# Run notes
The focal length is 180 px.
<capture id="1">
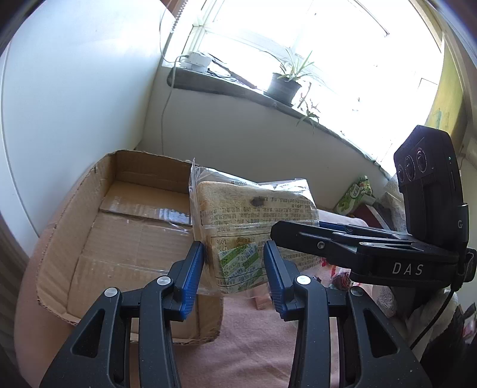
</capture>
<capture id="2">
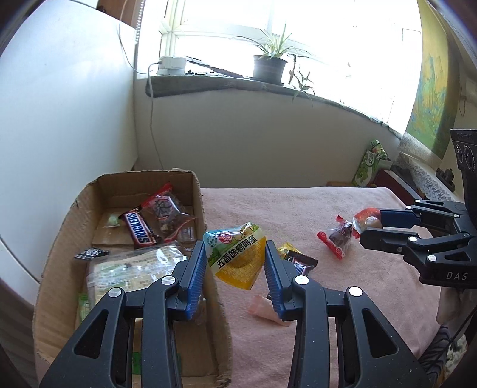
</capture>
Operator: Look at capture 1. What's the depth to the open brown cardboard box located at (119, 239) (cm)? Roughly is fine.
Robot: 20 centimeters.
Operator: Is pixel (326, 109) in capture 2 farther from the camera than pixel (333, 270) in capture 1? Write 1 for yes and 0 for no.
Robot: 1
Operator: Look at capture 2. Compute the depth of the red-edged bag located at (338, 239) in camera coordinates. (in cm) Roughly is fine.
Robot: 23 centimeters.
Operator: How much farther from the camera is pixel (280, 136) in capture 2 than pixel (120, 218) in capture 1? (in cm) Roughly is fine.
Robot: 50 centimeters.
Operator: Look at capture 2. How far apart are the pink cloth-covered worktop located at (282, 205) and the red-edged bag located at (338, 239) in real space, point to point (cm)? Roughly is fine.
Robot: 12 centimeters.
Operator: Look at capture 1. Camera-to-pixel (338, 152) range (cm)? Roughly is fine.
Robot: 84 centimeters.
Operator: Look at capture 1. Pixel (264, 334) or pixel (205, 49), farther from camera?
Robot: Pixel (205, 49).
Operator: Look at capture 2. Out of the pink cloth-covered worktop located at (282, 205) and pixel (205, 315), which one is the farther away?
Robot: The pink cloth-covered worktop located at (282, 205).
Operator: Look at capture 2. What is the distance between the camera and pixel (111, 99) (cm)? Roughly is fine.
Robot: 36 centimeters.
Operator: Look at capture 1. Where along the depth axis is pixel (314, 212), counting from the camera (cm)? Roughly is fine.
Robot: 16 centimeters.
